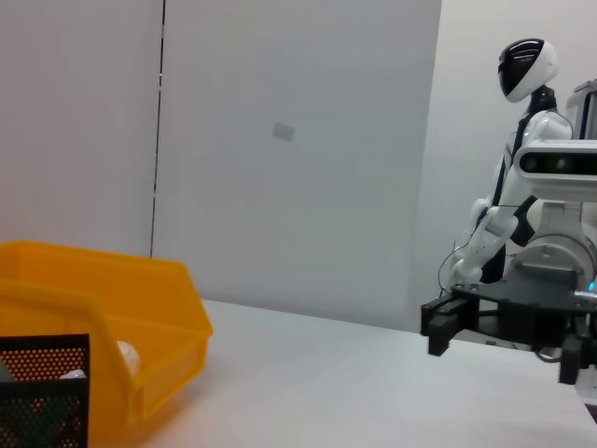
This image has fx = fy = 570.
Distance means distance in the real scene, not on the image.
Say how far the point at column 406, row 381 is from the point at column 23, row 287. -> 15.7 inches.
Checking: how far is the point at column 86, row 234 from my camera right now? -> 29.7 inches.
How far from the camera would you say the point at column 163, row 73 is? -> 35.3 inches.
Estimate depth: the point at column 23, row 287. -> 16.8 inches.
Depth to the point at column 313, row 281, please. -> 34.2 inches.
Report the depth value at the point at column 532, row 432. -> 21.0 inches.
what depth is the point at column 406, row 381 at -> 24.6 inches.
